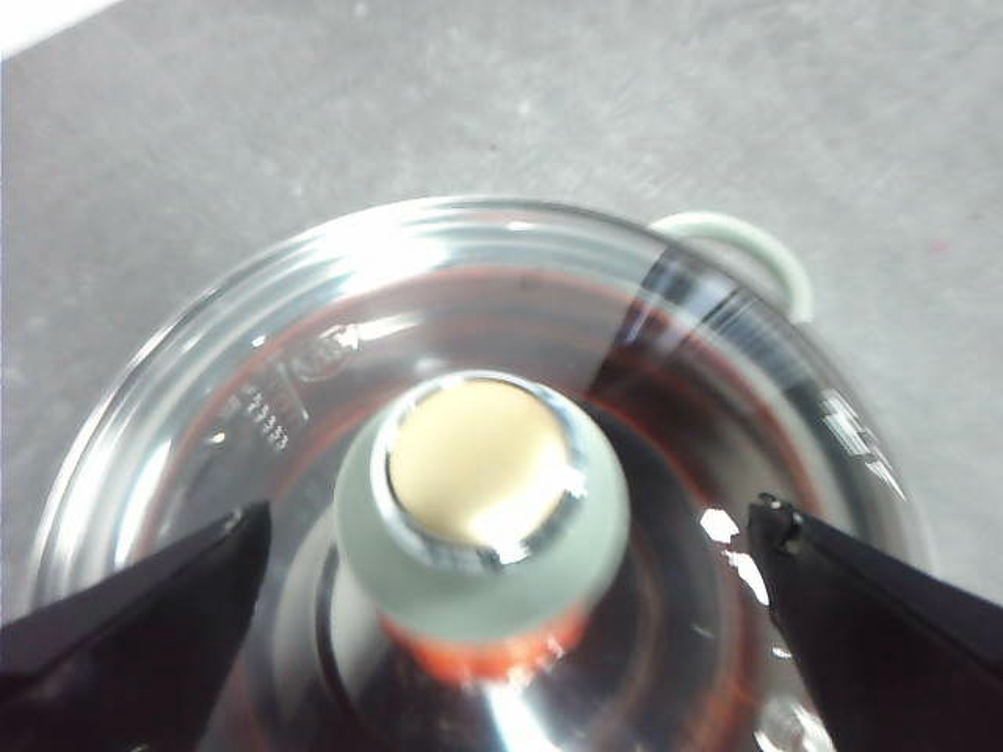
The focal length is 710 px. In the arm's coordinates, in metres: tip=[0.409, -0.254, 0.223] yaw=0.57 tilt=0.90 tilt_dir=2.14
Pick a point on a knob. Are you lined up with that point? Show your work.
Knob: pixel (481, 505)
Spot straight below the gripper: (513, 546)
Error right in the picture ≈ -0.006 m
Error up in the picture ≈ 0.009 m
Picture right, in the arm's axes = (cos(yaw), sin(yaw)) = (cos(0.57), sin(0.57)) = (0.842, 0.540)
Picture up, in the arm's axes = (-sin(yaw), cos(yaw)) = (-0.540, 0.842)
Move = error right * picture right + error up * picture up = -0.006 * (0.842, 0.540) + 0.009 * (-0.540, 0.842) = (-0.010, 0.004) m
Goal = tip + move = (0.409, -0.254) + (-0.010, 0.004) = (0.399, -0.250) m
Length of the move = sqrt((-0.010)^2 + 0.004^2) = 0.011 m
Lined up (within 0.02 m)? 0.011 < 0.02, so yes
